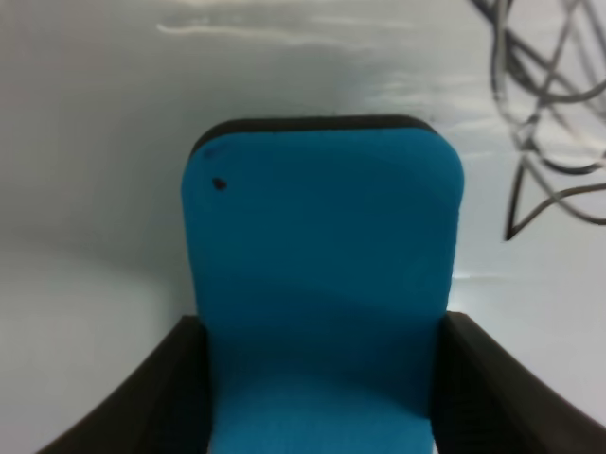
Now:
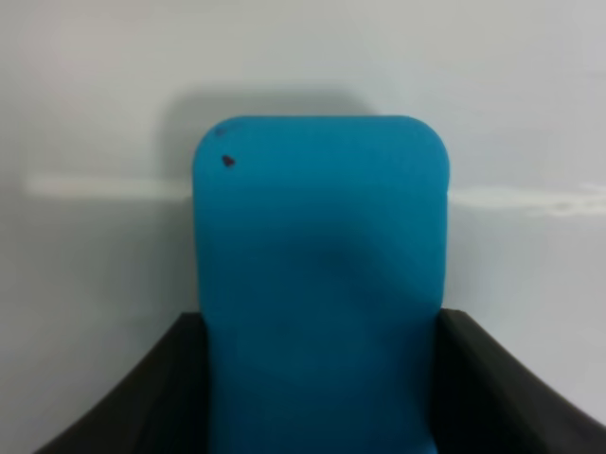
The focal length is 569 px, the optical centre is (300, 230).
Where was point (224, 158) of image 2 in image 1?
moved
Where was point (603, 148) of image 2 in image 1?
out of view
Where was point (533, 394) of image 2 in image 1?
on the gripper
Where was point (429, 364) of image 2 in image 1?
on the gripper
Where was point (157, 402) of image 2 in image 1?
on the gripper
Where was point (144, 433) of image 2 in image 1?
on the gripper
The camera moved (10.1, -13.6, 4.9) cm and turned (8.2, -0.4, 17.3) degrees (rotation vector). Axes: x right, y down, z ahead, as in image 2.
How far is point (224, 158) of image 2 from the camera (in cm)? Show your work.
Match in image 1: it moved, so can't triangulate
Depth ≈ 10.5 cm
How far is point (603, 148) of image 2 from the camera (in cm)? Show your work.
Match in image 1: out of view, so can't triangulate
Depth ≈ 14.9 cm
